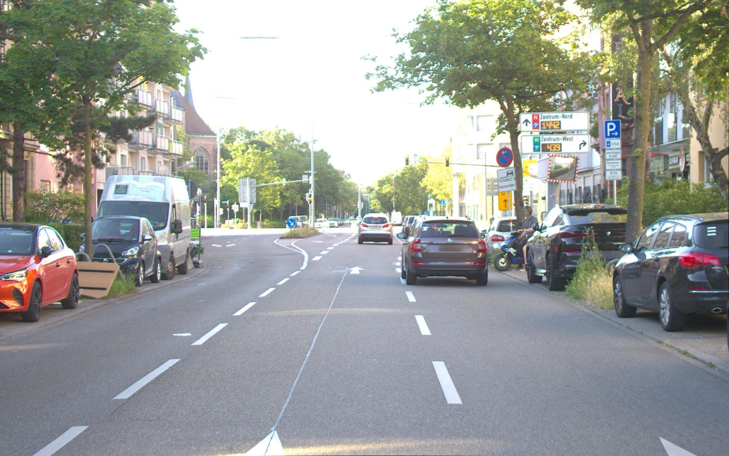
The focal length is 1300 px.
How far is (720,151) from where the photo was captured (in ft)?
126

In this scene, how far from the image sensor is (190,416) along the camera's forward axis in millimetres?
9940

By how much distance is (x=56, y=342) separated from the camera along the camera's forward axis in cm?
1666

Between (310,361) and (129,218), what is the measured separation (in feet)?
55.9

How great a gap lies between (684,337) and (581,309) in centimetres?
457

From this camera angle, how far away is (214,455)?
27.1ft

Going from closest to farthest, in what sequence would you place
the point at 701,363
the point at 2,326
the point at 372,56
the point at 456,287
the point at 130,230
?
the point at 701,363
the point at 2,326
the point at 456,287
the point at 130,230
the point at 372,56

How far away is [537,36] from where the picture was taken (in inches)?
1318

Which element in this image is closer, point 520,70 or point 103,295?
point 103,295

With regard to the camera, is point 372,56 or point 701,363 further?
point 372,56

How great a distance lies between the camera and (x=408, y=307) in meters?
21.2

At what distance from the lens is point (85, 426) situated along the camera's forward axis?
377 inches

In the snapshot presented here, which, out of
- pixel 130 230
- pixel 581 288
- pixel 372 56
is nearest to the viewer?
pixel 581 288

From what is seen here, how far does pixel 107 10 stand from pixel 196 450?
17290 millimetres

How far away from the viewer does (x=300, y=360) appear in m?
13.5

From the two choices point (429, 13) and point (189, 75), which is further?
point (429, 13)

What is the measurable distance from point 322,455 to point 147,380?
4463mm

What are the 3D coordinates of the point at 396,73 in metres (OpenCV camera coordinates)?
(1.02, -4.35, 38.06)

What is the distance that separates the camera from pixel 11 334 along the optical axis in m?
17.6

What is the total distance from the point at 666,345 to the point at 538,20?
761 inches

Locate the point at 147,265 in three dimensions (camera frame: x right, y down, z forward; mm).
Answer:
(-4728, 909, 28599)

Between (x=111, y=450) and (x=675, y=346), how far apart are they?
28.3 ft

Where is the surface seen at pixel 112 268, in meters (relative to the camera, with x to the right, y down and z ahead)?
(-4.76, 0.86, 24.80)
